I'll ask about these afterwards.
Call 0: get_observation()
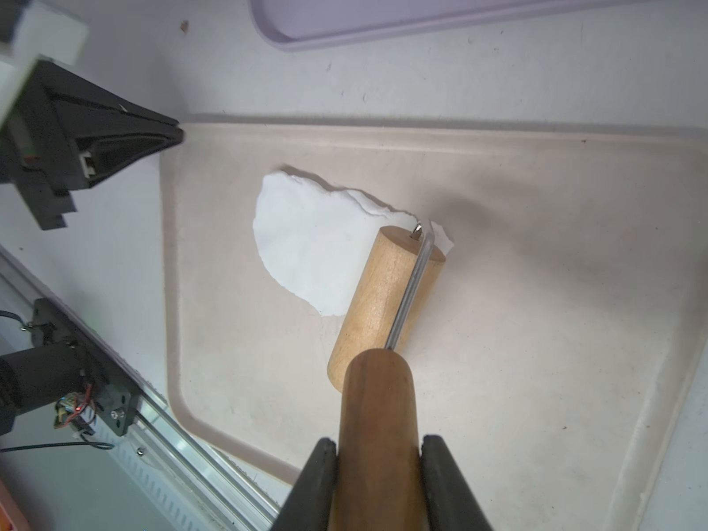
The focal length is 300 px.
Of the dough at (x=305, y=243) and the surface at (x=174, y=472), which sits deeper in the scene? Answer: the surface at (x=174, y=472)
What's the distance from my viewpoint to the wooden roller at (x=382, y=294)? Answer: 15.3 cm
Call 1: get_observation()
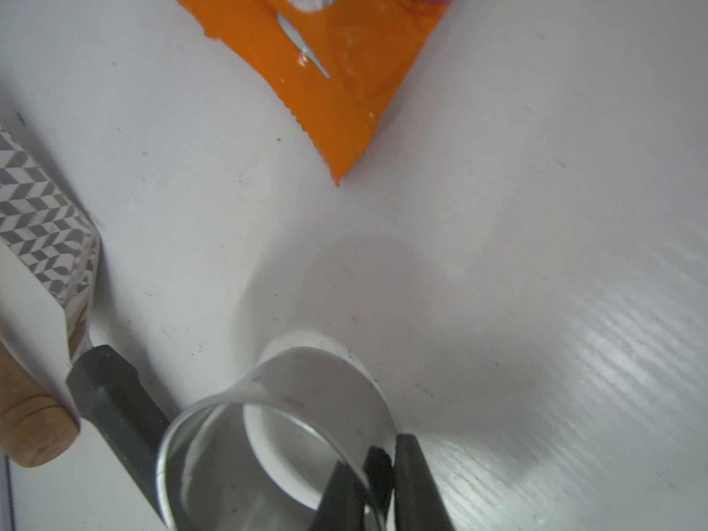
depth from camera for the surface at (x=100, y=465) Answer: 17.6 cm
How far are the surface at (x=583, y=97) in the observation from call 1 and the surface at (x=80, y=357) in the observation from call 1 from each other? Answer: 20.6 cm
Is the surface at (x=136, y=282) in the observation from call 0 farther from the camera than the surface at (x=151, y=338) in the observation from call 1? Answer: yes
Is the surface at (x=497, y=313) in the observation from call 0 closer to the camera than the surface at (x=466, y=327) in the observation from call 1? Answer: no
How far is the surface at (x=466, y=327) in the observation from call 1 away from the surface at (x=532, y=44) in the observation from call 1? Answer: 6.9 cm
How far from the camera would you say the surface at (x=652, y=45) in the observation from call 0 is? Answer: 14.9 cm
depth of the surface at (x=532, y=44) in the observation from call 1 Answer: 7.3 cm
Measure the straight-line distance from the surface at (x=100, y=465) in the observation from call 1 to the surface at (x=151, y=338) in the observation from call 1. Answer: 10.6 cm
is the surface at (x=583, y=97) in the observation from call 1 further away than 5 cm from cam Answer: yes
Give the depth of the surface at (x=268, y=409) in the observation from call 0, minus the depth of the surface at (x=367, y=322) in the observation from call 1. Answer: 17.0 cm
